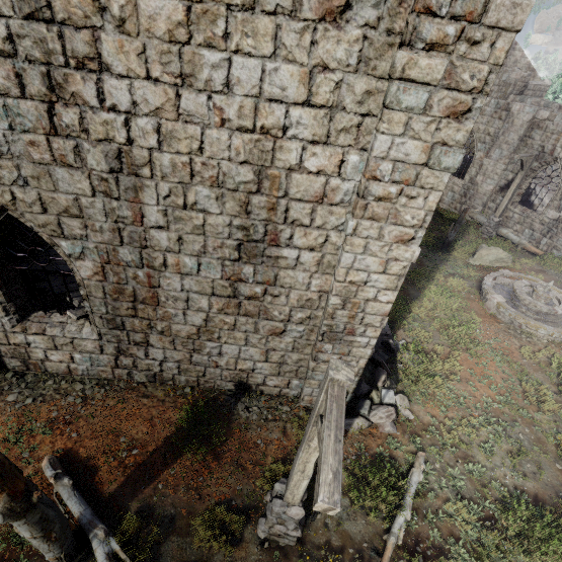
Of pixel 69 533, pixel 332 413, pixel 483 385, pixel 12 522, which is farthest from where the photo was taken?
pixel 483 385

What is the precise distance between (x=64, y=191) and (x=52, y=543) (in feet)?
19.1

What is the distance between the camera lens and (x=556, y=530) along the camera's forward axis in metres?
6.62

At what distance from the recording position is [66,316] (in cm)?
800

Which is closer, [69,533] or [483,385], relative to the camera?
[69,533]

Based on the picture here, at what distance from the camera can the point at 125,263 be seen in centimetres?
661

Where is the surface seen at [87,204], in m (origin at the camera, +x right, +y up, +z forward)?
(-3.51, 1.38, 5.92)

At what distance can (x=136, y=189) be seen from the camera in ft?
18.8

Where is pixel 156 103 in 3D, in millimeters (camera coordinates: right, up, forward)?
(-1861, 2626, 4966)

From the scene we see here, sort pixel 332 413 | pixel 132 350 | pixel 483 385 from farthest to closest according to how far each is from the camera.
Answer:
pixel 483 385 > pixel 132 350 > pixel 332 413

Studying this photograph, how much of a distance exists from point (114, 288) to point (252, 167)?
4031 millimetres

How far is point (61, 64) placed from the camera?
471cm

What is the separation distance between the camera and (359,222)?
5624 mm

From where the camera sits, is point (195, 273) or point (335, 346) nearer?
point (195, 273)

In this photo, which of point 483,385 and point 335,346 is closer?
point 335,346

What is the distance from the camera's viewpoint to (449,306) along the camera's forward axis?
13.1 metres

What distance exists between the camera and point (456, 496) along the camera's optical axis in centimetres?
713

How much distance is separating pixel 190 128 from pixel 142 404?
264 inches

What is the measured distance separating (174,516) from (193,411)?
7.69ft

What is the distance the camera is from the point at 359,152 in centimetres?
526

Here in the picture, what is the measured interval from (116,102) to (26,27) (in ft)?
4.17

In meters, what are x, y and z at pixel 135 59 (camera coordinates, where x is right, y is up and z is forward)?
(-2.03, 3.06, 4.65)

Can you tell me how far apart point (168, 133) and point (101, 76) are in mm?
1093
